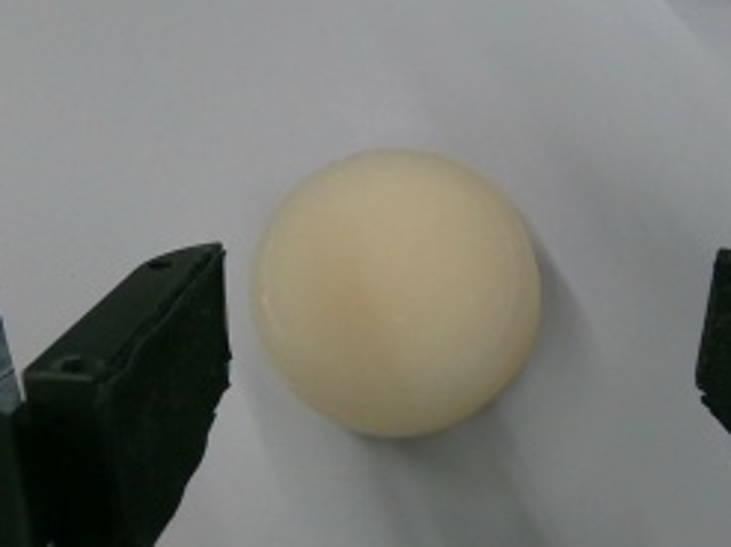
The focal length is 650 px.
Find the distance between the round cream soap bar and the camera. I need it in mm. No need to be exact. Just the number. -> 140
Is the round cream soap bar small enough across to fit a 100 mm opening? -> Yes.
